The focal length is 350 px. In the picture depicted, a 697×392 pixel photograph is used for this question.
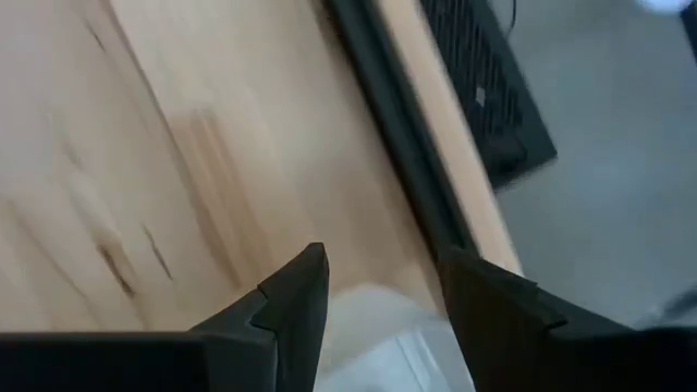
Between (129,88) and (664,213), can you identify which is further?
(664,213)

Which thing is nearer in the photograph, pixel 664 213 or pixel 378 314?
pixel 378 314

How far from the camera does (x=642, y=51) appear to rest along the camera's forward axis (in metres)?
1.161

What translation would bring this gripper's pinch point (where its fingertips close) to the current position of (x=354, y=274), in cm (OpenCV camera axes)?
(-1.1, 2.2, 8.0)

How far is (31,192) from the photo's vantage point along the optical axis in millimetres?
167

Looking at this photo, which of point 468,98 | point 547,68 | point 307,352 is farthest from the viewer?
point 547,68

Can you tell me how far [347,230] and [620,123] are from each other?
1320 millimetres

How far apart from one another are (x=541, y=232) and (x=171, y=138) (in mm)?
1156

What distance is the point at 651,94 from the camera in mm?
1163

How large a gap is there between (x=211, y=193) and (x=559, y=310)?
159 millimetres

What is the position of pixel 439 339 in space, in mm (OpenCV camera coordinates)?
(46, 76, 192)

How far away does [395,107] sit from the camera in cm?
17.5

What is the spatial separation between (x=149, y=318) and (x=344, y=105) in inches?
5.73

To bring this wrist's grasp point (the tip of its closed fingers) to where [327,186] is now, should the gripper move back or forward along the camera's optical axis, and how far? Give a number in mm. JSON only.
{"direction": "forward", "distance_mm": 77}

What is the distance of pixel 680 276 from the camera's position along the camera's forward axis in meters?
1.168

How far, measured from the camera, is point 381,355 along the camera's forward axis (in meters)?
0.186

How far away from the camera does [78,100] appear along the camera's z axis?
0.555 feet

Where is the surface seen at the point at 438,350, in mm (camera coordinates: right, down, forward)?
(45, 81, 191)

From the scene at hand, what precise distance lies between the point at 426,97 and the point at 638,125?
52.59 inches

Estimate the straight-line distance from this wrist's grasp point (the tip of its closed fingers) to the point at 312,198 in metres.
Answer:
0.085

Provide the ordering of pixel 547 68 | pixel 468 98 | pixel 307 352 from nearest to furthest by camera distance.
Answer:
pixel 307 352 < pixel 468 98 < pixel 547 68

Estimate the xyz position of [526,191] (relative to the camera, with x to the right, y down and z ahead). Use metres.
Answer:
(0.534, -0.023, 1.103)

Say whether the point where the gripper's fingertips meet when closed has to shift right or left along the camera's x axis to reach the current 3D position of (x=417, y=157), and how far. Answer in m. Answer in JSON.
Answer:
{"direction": "right", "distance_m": 0.021}

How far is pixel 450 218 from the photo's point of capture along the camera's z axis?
0.588 feet

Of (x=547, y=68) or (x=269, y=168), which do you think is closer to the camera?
(x=269, y=168)

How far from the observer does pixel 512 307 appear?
2.67 inches

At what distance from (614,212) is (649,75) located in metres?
0.471
